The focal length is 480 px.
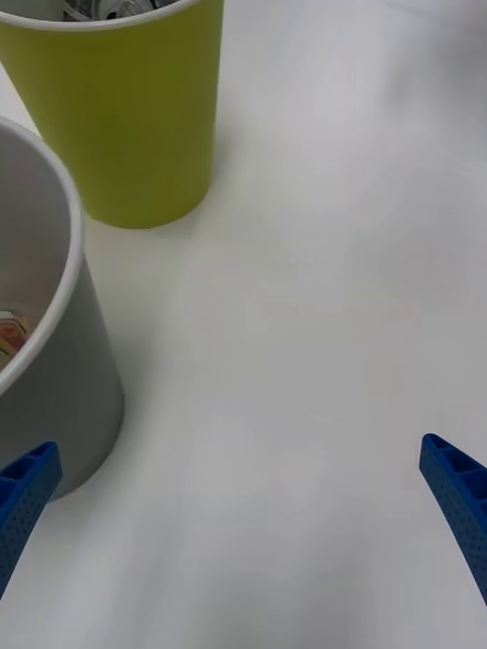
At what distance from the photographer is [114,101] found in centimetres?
35.2

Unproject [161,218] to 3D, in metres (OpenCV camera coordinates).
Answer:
(-0.085, -0.111, 0.496)

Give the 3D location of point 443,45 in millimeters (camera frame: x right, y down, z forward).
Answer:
(287, -400, 669)

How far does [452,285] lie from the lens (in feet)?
1.576

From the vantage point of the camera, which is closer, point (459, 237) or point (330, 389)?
point (330, 389)

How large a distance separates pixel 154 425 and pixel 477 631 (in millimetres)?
288

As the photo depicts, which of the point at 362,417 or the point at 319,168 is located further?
the point at 319,168

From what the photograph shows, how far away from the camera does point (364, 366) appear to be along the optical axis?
438 millimetres

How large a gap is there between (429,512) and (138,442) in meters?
0.243

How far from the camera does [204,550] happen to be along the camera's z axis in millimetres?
365

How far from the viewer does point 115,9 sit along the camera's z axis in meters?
0.360

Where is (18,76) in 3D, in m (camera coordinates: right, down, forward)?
(-0.168, -0.185, 0.351)

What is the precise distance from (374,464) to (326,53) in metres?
0.553

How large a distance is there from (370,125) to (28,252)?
0.444 m

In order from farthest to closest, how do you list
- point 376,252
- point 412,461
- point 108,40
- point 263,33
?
point 263,33 > point 376,252 > point 412,461 > point 108,40

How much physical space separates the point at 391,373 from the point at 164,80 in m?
0.311

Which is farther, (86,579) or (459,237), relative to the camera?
(459,237)

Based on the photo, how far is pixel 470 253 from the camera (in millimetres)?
499

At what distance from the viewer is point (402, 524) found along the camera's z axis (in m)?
0.376

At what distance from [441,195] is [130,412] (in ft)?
1.348

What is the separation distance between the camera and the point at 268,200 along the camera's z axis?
20.73 inches

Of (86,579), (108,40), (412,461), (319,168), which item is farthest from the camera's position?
(319,168)

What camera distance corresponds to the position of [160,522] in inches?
14.70
